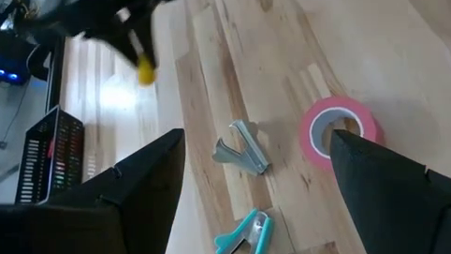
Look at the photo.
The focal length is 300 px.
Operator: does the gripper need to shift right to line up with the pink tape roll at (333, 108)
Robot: yep
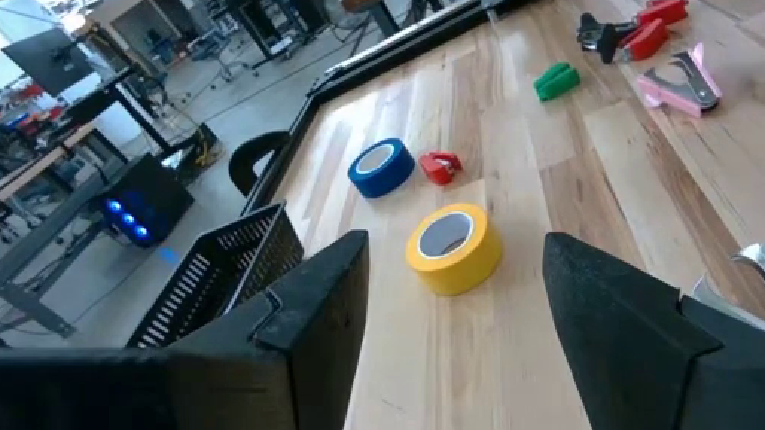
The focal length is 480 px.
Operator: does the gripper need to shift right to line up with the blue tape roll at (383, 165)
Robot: nope
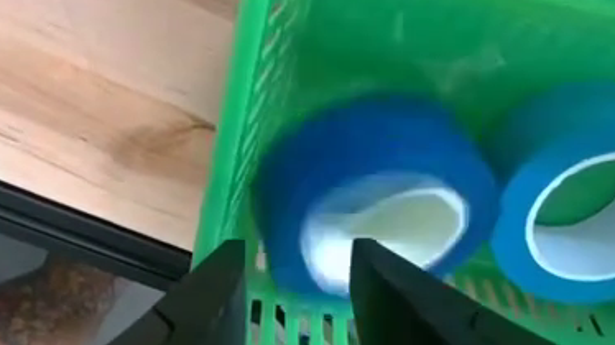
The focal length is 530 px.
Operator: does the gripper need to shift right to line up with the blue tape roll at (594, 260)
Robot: yep
